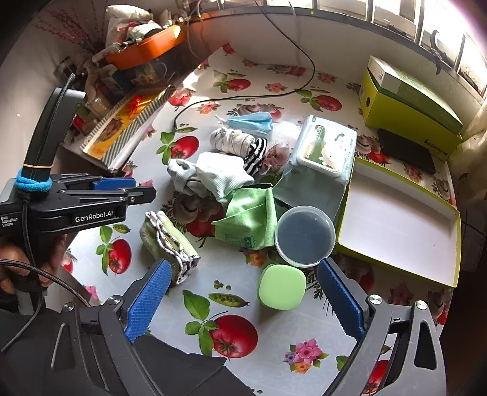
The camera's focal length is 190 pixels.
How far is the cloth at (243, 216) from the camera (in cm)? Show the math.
True size ≈ 8.2 cm
Edges: (243, 247), (244, 188)
Apparent size = √((244 − 243)² + (247 − 188)²) = 59 px
Depth = focal length × true size / apparent size = 190 × 8.2 / 59 = 26.4 cm
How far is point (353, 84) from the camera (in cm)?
39.0
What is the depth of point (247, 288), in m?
0.240
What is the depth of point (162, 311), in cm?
23.9
